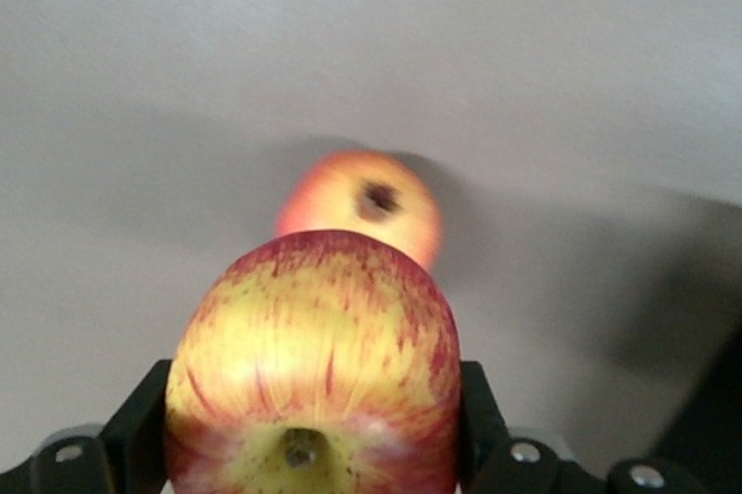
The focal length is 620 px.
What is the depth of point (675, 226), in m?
0.307
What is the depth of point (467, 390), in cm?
13.8
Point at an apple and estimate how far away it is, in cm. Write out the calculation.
Location: (311, 398)
Endpoints: (167, 390), (459, 390)
Apparent span = 459 - 167 = 292 px
Physical span ≈ 6.1 cm
Depth = focal length × physical span / apparent span = 620 × 6.1 / 292 = 13.0 cm
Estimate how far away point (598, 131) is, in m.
0.305
